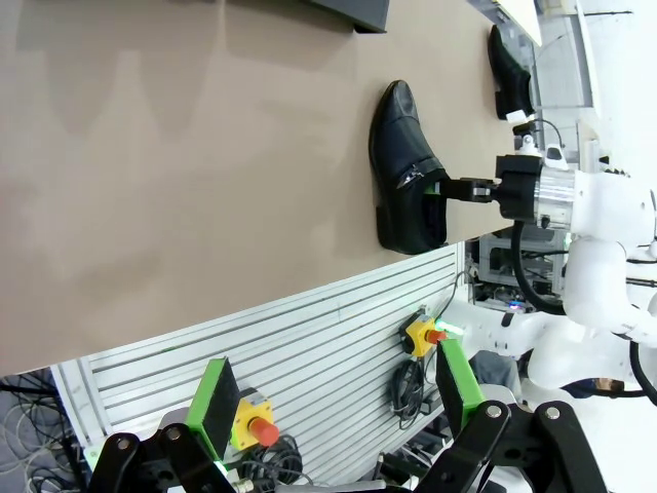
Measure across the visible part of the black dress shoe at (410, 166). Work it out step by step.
Physical size: about 9.8 cm
Edges: (374, 170), (439, 163)
Size in the image = sqrt((439 - 374)^2 + (170 - 163)^2) = 65 px
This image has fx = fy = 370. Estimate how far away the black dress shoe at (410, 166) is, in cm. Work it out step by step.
Depth = focal length * physical size / size in the image = 370 * 9.8 / 65 = 55.8 cm
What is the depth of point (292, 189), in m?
0.459
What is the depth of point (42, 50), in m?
0.234
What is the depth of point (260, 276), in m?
0.443
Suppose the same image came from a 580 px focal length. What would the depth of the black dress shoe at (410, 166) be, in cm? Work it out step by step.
Depth = focal length * physical size / size in the image = 580 * 9.8 / 65 = 87.4 cm
